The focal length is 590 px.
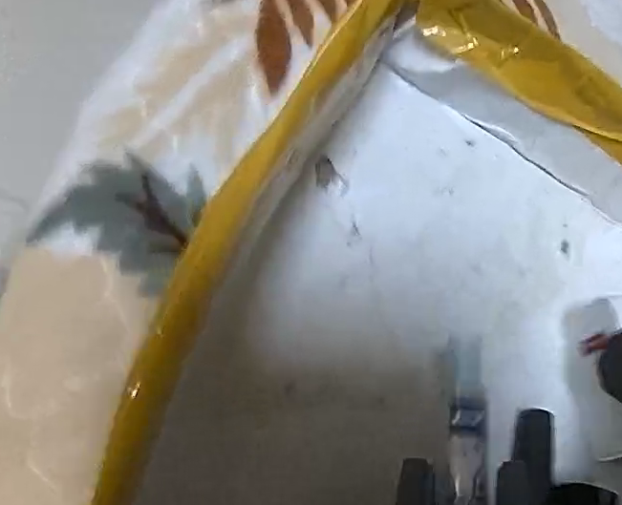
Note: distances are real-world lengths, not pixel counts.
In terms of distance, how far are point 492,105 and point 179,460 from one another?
0.137m

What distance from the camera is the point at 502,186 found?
0.588 feet

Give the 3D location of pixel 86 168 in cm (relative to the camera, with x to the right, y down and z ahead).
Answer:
(-6.6, -2.5, 16.0)

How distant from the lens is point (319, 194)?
0.151 meters

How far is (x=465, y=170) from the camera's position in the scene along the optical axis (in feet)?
0.576

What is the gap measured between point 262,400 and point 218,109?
0.295 ft

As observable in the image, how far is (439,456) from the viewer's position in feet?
0.434

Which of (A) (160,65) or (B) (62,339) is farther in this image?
(A) (160,65)

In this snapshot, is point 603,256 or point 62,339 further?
point 603,256

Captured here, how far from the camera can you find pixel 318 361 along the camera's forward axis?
132 mm

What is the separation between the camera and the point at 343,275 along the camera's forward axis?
144 millimetres

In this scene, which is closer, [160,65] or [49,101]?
[160,65]

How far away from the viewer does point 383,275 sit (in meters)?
0.149

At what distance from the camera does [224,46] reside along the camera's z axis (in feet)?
0.606

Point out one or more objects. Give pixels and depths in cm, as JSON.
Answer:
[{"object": "slim spray bottle", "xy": [467, 432], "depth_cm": 12.8}]

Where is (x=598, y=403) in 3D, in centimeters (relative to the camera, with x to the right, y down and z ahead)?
(8.3, 4.4, 15.2)

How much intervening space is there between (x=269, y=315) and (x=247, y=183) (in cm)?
4.7

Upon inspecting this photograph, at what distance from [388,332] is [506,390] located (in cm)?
3.8
